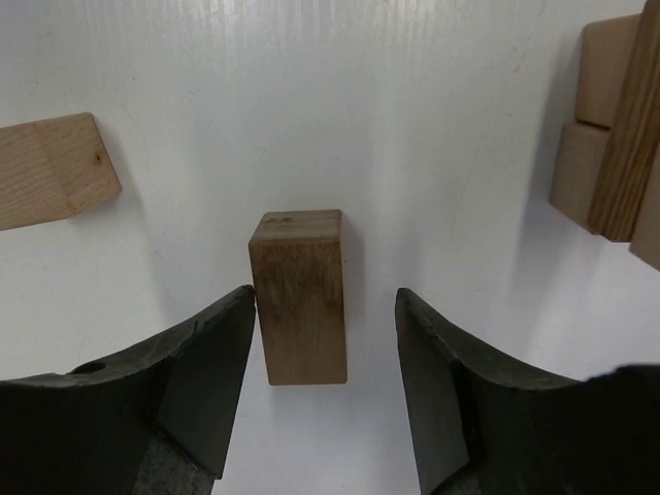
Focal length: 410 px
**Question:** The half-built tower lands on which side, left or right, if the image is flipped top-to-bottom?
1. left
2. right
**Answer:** 2

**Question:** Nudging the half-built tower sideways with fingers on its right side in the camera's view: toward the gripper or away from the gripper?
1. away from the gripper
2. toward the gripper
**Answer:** 2

